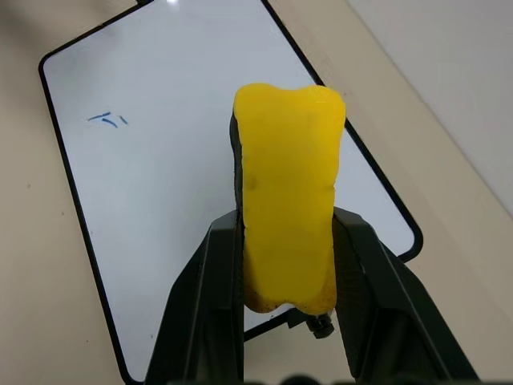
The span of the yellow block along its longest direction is 59 mm.
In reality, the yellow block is 25 mm wide.
